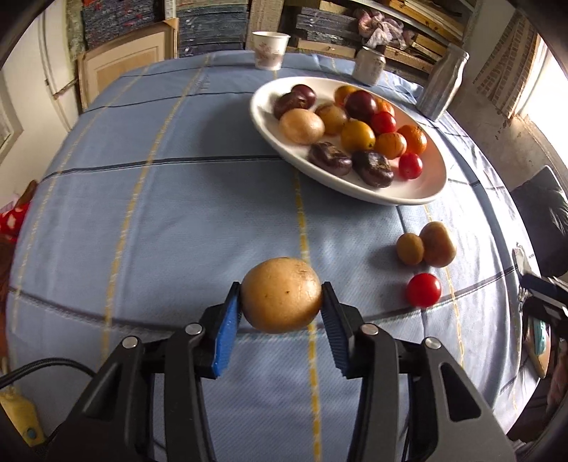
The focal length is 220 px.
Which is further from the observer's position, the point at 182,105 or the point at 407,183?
the point at 182,105

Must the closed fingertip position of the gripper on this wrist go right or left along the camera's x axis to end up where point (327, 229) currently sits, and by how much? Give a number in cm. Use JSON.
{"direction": "right", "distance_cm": 3.9}

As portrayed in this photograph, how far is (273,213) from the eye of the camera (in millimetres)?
183

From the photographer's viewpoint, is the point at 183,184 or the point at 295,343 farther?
the point at 183,184

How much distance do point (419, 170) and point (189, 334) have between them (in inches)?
10.04

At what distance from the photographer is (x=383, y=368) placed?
54 millimetres

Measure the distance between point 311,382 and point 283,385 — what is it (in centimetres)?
1.9

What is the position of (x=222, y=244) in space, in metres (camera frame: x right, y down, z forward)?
(-0.045, 0.008, 0.164)

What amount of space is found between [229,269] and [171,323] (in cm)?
5.9

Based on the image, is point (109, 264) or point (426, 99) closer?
point (109, 264)

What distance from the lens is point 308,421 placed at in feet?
0.354

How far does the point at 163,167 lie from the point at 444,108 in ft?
1.863

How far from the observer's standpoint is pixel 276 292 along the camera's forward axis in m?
0.099

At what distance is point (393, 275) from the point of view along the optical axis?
0.169 m

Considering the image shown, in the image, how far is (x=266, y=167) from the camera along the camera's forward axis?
0.209 meters

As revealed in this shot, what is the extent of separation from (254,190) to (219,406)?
17.7cm

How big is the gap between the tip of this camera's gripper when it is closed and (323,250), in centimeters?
5.9

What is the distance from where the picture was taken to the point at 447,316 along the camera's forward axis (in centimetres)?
15.4

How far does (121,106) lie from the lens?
252 mm

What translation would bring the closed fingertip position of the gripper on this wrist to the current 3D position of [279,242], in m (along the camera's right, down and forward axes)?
(-0.001, -0.029, 0.041)

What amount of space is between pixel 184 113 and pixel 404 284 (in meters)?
0.329

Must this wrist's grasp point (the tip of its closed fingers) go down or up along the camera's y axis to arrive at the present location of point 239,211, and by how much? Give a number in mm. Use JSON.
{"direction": "up", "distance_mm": 54}

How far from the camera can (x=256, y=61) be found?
0.348m

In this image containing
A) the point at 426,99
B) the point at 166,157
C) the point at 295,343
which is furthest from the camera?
the point at 426,99

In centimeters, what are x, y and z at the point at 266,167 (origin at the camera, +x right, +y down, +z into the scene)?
(-1.4, -6.5, 20.8)

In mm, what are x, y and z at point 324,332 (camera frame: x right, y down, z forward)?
(31, 69, 142)

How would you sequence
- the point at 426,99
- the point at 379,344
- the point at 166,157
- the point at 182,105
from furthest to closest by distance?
the point at 426,99, the point at 182,105, the point at 166,157, the point at 379,344
